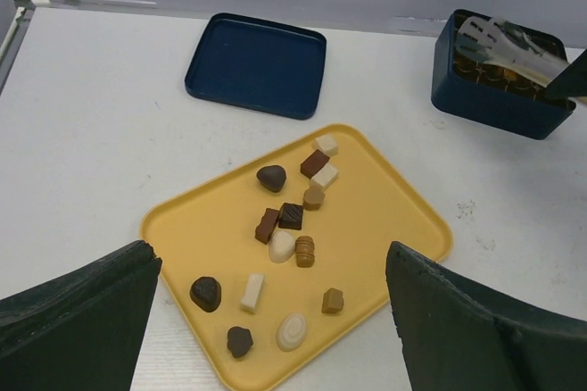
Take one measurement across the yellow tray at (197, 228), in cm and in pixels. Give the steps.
Actual size ≈ 22.2 cm
Opposite edges: (251, 162), (349, 329)
Size in pixels = sqrt((349 - 251)^2 + (329 - 162)^2) = 194 px
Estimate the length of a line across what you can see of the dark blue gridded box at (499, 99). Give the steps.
Actual size ≈ 21.9 cm
Opposite edges: (438, 38), (538, 138)
Size in pixels = sqrt((538 - 438)^2 + (138 - 38)^2) = 141 px
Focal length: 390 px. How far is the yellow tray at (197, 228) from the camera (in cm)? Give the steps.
Depth = focal length * actual size / size in pixels = 390 * 22.2 / 194 = 44.6 cm
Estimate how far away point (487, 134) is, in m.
0.563
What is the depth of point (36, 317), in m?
0.078
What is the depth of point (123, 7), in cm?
60.6
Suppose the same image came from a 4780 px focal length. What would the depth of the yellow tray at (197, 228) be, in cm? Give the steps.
Depth = focal length * actual size / size in pixels = 4780 * 22.2 / 194 = 547.0 cm
